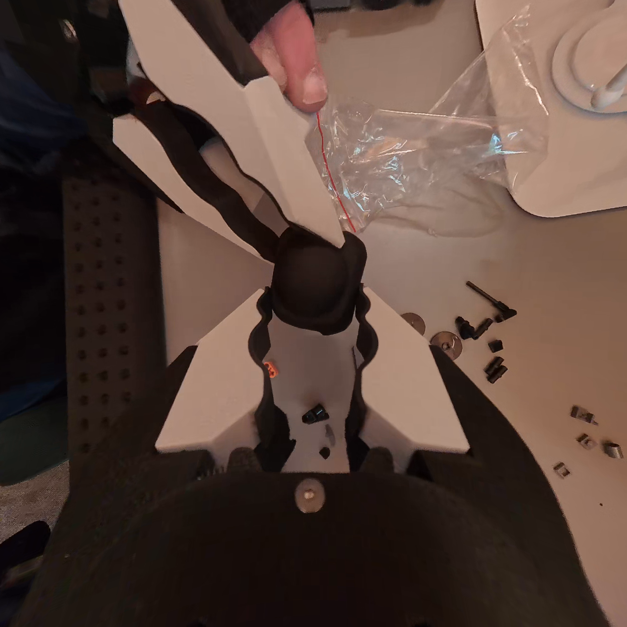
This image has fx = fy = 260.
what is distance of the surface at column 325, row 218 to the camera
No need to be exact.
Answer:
11 centimeters
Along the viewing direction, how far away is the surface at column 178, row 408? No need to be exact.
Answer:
7 centimeters
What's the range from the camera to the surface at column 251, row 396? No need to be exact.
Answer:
7 centimeters
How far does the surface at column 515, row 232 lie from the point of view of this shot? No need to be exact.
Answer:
21 centimeters
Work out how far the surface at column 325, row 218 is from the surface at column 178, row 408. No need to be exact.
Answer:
9 centimeters
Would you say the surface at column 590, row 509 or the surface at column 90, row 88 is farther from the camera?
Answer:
The surface at column 590, row 509
